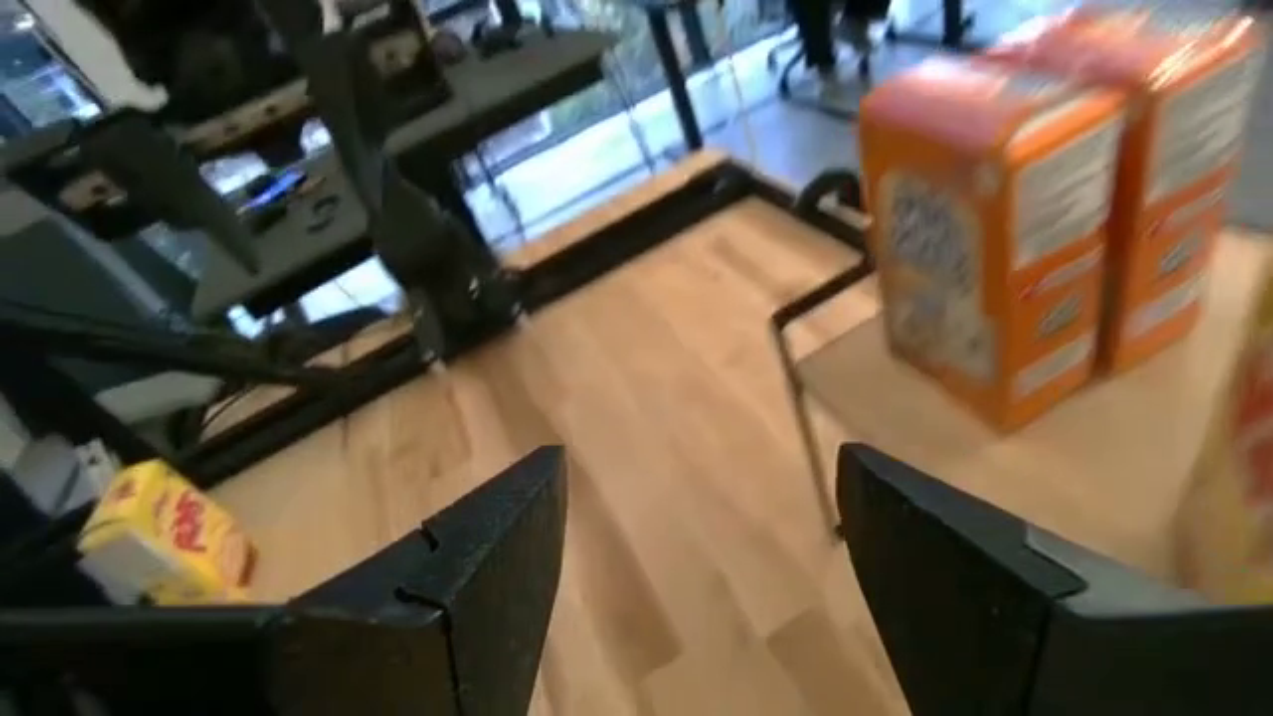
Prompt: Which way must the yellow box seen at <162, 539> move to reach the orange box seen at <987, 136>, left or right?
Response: Right.

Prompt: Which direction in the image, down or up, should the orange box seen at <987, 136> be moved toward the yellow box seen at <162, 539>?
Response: Down.

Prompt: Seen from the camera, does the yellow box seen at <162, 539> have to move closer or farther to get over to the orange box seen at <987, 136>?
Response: Closer.

